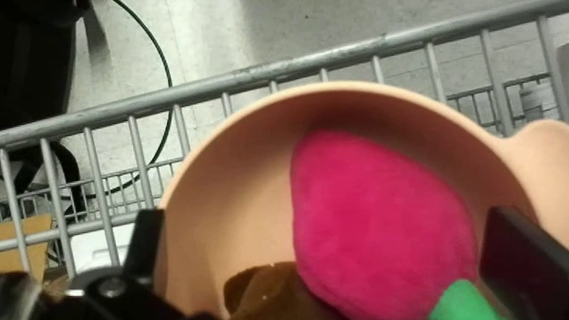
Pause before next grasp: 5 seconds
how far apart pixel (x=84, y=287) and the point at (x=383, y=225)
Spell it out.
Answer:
Nine centimetres
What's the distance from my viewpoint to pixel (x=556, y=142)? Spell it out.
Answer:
Seventeen centimetres
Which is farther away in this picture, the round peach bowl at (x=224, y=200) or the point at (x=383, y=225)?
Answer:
The round peach bowl
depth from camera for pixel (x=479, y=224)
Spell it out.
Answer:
Eighteen centimetres
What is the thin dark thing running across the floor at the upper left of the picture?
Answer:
A cable or cord
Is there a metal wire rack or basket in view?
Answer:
Yes, there is.
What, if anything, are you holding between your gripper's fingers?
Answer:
Nothing looks firmly gripped, though the fingers are open around a bright pink plush object.
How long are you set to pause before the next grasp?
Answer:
I am set to pause for 5 seconds before the next grasp.
